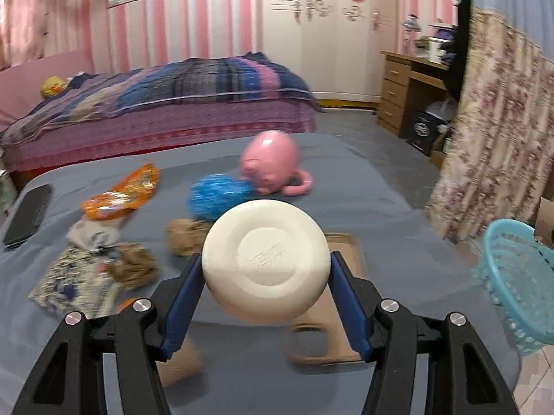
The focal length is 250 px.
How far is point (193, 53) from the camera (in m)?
2.577
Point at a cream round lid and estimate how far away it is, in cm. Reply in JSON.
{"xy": [265, 255], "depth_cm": 9.8}
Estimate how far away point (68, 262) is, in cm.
21.5
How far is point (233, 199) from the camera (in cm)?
28.0
